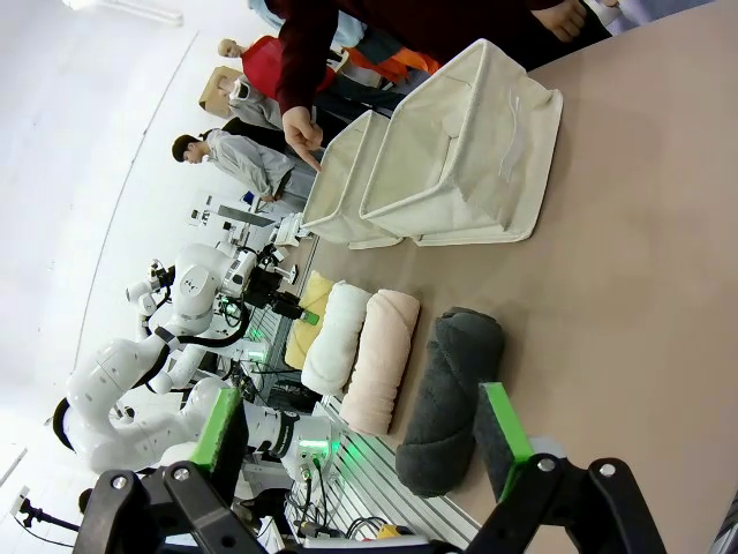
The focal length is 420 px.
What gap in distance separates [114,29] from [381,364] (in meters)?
5.318

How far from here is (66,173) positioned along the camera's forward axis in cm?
369.2

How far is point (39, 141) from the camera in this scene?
3483mm

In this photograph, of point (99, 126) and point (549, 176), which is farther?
point (99, 126)

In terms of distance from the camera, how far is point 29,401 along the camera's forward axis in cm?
358.8

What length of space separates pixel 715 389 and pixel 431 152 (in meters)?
0.587

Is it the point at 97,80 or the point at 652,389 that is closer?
the point at 652,389

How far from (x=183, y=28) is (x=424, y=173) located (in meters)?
4.917

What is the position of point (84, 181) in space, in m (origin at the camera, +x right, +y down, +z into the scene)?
(-3.167, -1.143, 3.802)

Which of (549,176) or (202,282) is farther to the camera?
(202,282)

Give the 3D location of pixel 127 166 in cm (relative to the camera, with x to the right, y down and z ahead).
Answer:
(-268.9, -130.8, 398.6)

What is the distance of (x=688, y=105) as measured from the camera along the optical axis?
11.53 inches

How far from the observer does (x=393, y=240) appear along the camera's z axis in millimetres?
791

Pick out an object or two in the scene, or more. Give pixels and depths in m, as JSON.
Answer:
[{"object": "dark grey towel", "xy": [456, 392], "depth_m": 0.415}]

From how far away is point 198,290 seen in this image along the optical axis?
2.779ft

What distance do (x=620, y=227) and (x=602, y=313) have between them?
0.278ft

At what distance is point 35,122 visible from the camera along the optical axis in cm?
342.0

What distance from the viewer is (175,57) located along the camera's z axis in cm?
400.8
